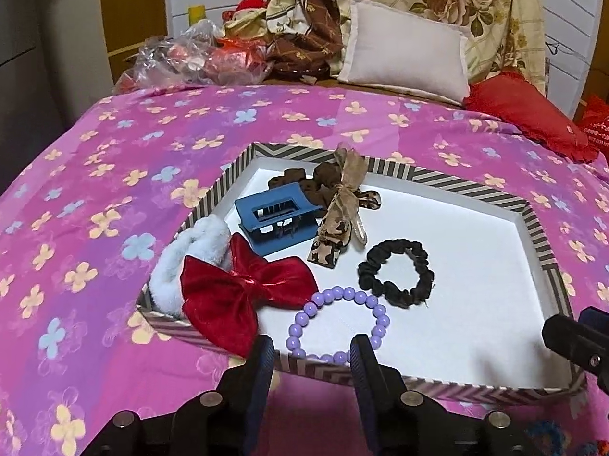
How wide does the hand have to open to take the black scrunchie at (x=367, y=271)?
About 6.2 cm
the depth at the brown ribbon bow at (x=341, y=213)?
About 23.8 cm
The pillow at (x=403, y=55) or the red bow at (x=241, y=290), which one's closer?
The red bow
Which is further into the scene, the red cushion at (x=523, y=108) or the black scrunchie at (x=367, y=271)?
The red cushion
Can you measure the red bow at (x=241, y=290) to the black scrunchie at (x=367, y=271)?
About 10.1 cm
